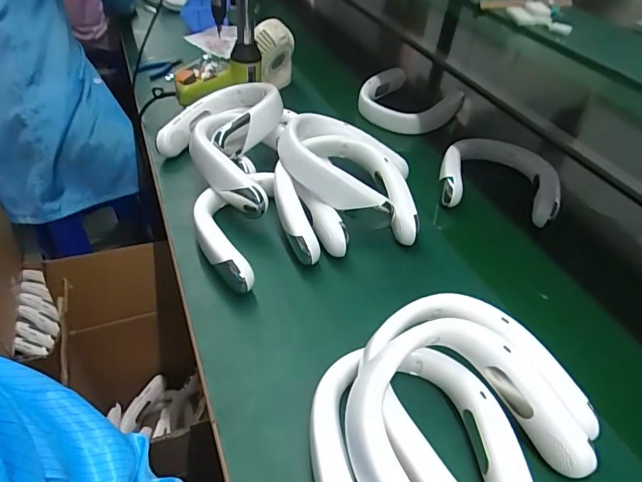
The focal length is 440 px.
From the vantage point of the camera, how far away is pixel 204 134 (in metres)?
0.654

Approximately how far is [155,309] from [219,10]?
0.672 metres

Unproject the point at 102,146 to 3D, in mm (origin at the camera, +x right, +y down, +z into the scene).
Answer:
(-558, -241, 1111)

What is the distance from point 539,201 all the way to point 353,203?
0.329m

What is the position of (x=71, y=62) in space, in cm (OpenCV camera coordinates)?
(-62.2, -44.3, 108.3)

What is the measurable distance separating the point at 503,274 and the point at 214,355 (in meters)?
0.429

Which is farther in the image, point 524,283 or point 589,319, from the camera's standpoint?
point 524,283

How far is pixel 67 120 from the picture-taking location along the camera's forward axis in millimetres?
1089

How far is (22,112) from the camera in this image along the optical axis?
1.009 meters

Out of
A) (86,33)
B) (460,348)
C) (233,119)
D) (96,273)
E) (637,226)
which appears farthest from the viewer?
(86,33)

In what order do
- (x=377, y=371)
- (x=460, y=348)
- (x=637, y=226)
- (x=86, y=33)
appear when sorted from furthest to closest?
(x=86, y=33) > (x=637, y=226) > (x=460, y=348) > (x=377, y=371)

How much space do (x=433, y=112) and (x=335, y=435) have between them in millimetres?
732

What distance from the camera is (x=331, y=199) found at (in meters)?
0.618

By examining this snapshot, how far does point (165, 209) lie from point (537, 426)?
56.9cm

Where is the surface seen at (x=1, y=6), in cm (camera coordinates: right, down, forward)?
(-69.4, -50.8, 94.3)

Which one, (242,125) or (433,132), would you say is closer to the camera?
(242,125)

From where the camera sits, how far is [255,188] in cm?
61.3

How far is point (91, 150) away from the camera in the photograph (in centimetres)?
110.8

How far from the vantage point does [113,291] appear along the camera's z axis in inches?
36.50

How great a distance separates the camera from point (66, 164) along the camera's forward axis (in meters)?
1.103

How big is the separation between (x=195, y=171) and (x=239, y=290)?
0.959 ft

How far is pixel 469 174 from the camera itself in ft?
2.709

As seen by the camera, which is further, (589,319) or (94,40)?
(94,40)
